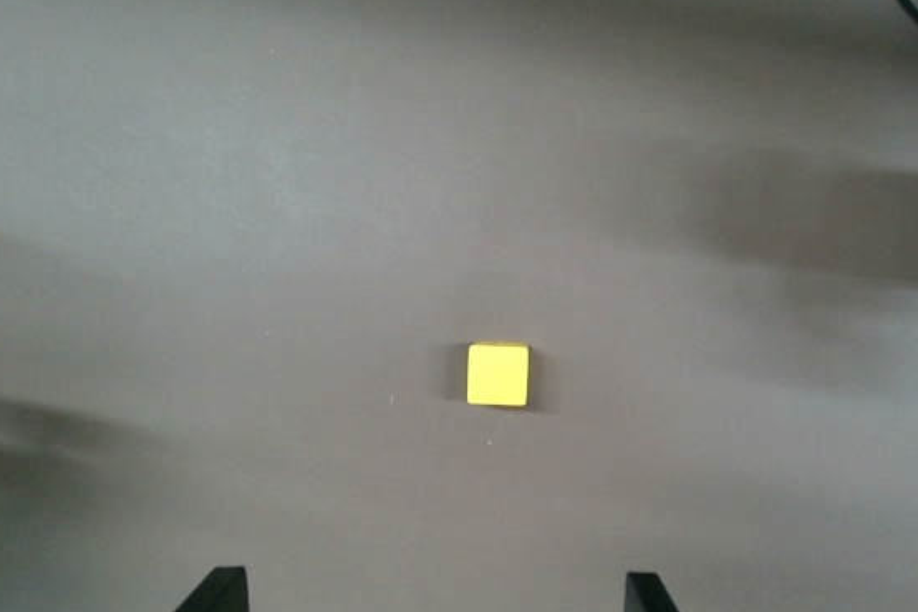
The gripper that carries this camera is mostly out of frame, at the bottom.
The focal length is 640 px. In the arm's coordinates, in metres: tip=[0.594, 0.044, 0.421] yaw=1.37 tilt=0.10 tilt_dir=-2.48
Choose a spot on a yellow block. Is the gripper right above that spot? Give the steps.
Yellow block: pixel (497, 372)
Spot straight below the gripper: (501, 402)
Gap right in the picture ≈ -0.003 m
Gap up in the picture ≈ 0.026 m
Picture right, in the arm's axes = (cos(yaw), sin(yaw)) = (cos(1.37), sin(1.37)) = (0.199, 0.980)
Picture up, in the arm's axes = (-sin(yaw), cos(yaw)) = (-0.980, 0.199)
Move = gap right × picture right + gap up × picture up = -0.003 × (0.199, 0.980) + 0.026 × (-0.980, 0.199) = (-0.026, 0.002) m
Target = tip + move = (0.594, 0.044) + (-0.026, 0.002) = (0.568, 0.046) m
Distance to move = √((-0.026)² + 0.002²) = 0.026 m
Lined up (within 0.02 m)? 0.026 ≥ 0.02, so no
